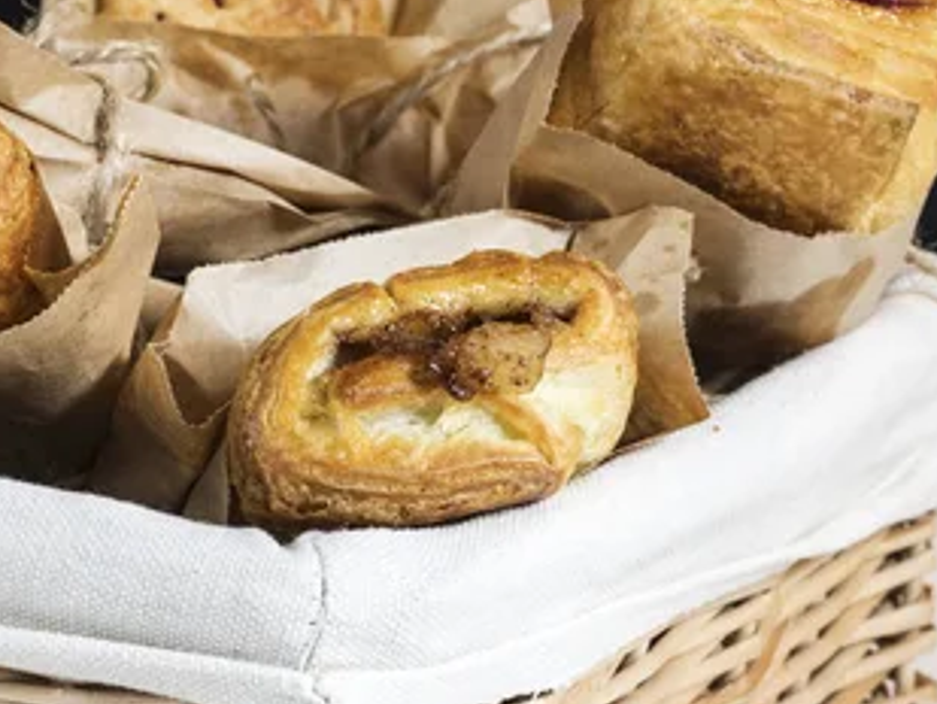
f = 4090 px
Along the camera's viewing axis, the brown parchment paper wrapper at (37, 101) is seventy-eight centimetres out.
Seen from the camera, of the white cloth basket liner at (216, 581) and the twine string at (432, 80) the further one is the twine string.
